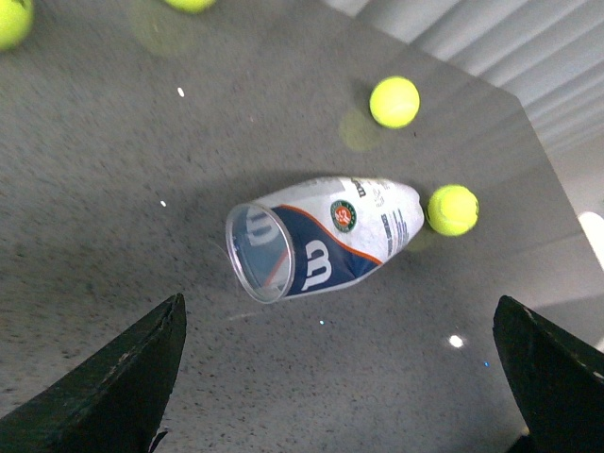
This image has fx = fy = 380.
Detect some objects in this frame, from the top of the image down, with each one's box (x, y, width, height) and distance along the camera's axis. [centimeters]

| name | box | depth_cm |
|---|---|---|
| yellow tennis ball | [370, 76, 50, 52] | 49.9 |
| yellow tennis ball | [427, 185, 52, 51] | 47.8 |

